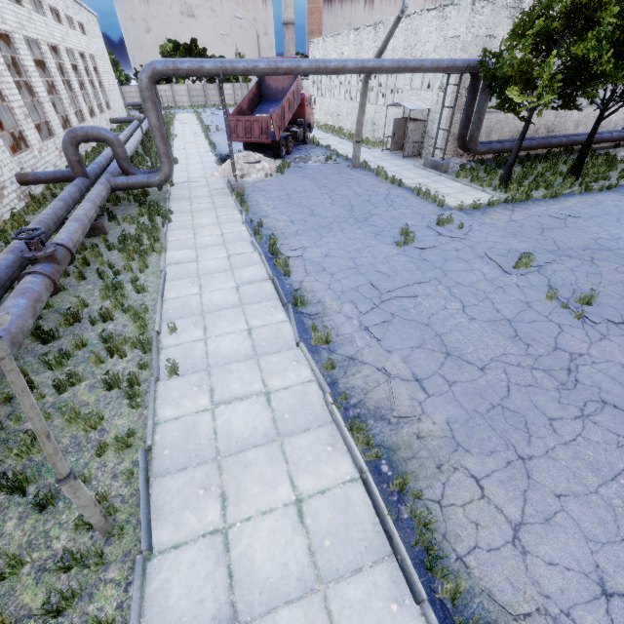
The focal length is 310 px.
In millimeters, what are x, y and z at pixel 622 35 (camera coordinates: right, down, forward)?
(12247, -10901, 12305)

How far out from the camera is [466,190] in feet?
52.4

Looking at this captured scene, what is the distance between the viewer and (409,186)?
16.3 metres

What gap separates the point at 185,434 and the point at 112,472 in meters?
1.12

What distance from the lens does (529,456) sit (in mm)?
4898

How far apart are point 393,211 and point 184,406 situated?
11704mm

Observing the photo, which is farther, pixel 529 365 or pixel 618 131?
pixel 618 131

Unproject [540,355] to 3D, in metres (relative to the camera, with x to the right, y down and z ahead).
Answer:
(4.87, 0.92, 6.64)

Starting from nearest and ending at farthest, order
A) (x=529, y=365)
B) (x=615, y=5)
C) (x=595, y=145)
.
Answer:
(x=529, y=365) → (x=615, y=5) → (x=595, y=145)

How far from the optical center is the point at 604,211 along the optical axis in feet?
43.9

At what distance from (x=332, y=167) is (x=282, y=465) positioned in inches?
772

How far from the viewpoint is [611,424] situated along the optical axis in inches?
210

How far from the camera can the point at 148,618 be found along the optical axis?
137 inches

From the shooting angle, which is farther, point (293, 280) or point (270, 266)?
point (270, 266)

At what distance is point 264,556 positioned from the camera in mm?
3928

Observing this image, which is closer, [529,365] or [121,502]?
[121,502]

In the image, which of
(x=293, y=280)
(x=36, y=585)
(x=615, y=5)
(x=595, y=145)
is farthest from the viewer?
(x=595, y=145)

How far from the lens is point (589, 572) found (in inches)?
148

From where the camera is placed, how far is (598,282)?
8.90 meters

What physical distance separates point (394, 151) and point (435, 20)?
751cm

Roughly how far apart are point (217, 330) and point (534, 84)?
15704mm

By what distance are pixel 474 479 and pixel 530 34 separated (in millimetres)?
16732

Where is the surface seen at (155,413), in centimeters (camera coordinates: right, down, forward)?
(-281, 183, 561)
